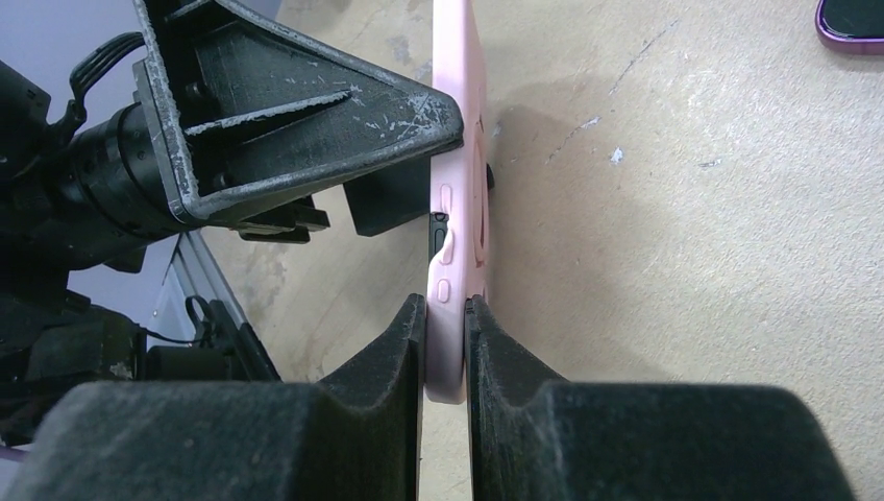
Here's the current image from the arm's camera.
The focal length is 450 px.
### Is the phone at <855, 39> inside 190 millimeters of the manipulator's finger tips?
Yes

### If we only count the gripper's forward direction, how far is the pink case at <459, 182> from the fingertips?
2.4 centimeters ahead.

